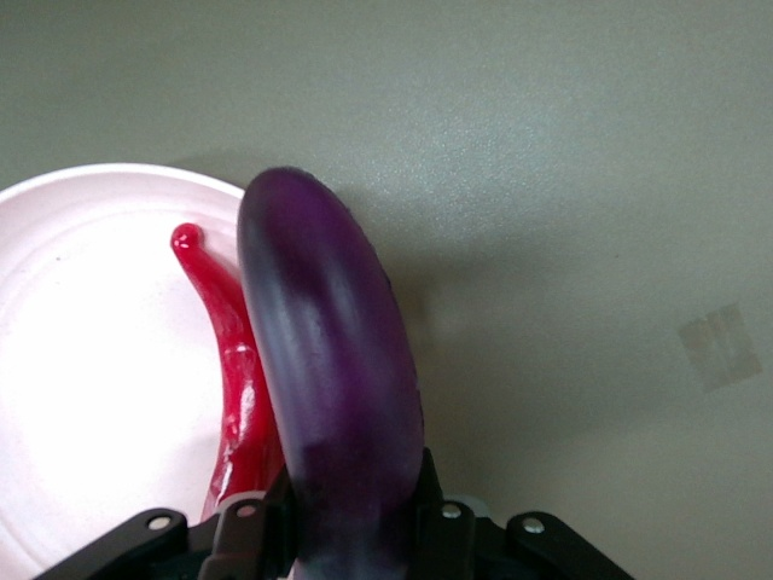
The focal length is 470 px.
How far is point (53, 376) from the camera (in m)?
0.184
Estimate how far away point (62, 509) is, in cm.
19.0
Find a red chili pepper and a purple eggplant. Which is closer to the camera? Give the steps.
Red chili pepper: at (250, 459), depth ≈ 15.9 cm
Purple eggplant: at (326, 319), depth ≈ 11.7 cm
Comparison: 11.7 < 15.9
Closer to the camera: purple eggplant
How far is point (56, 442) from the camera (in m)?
0.187
